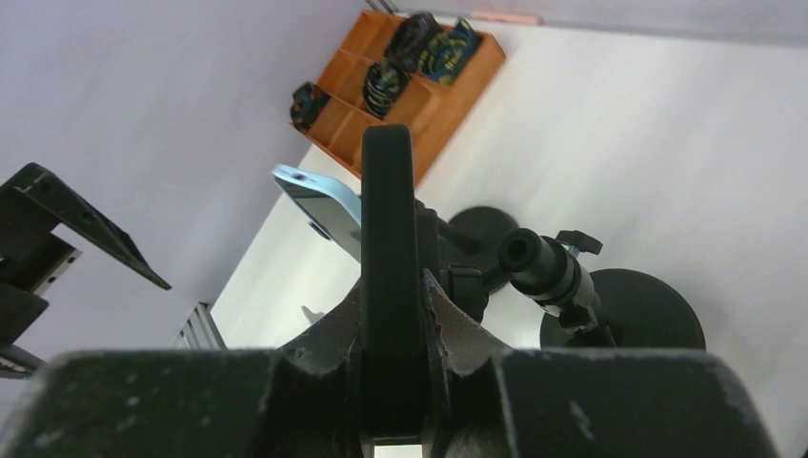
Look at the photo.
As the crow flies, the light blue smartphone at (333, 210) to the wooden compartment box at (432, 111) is 39.1 centimetres.
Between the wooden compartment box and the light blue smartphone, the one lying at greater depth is the wooden compartment box.
